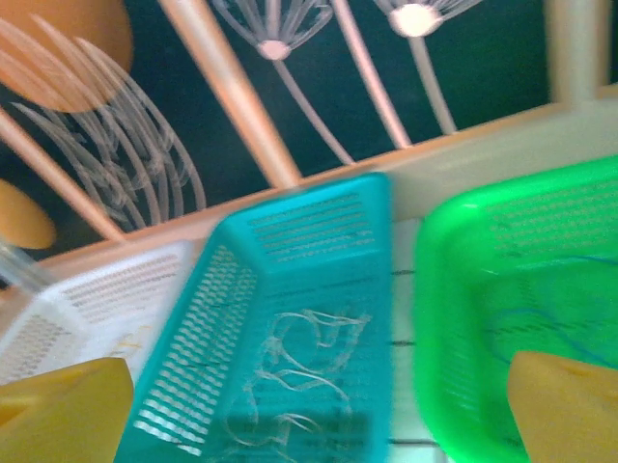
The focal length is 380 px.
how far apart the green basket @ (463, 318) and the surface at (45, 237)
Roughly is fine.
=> roughly 73 cm
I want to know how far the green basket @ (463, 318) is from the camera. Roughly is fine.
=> roughly 35 cm
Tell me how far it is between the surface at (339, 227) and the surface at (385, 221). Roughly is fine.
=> roughly 13 cm
